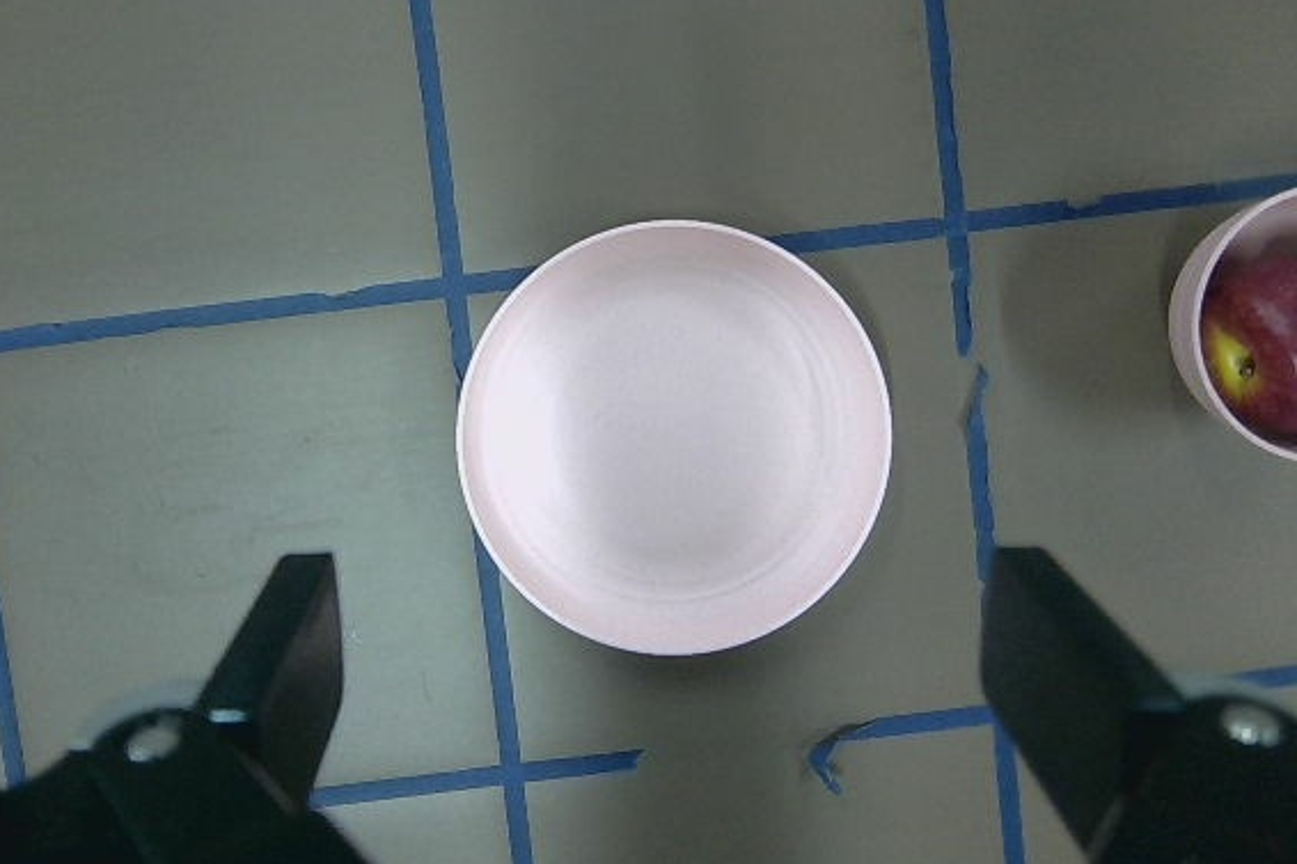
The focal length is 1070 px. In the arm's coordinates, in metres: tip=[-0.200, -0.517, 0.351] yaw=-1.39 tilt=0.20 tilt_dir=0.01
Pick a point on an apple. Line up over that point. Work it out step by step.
Apple: pixel (1247, 312)
Spot straight below the gripper: (601, 392)
Gap right in the image ≈ 0.276 m
Gap up in the image ≈ 0.034 m
Image right, in the arm's axes = (cos(yaw), sin(yaw)) = (cos(-1.39), sin(-1.39)) = (0.180, -0.984)
Image up, in the arm's axes = (-sin(yaw), cos(yaw)) = (0.984, 0.180)
Move = gap right × image right + gap up × image up = 0.276 × (0.180, -0.984) + 0.034 × (0.984, 0.180) = (0.083, -0.265) m
Goal = tip + move = (-0.200, -0.517) + (0.083, -0.265) = (-0.117, -0.782) m
Length of the move = √(0.083² + (-0.265)²) = 0.278 m
Lined up to begin with (within 0.02 m)? 0.278 ≥ 0.02, so no
